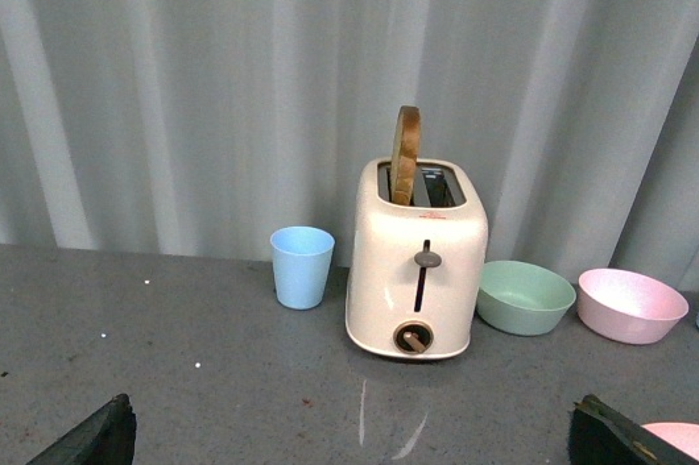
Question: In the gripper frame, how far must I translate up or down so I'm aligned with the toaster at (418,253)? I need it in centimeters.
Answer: down by 13.0 cm

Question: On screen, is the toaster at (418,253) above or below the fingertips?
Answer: above

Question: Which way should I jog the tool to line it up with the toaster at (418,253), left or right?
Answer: right

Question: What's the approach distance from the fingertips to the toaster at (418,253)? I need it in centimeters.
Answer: approx. 36.0 cm

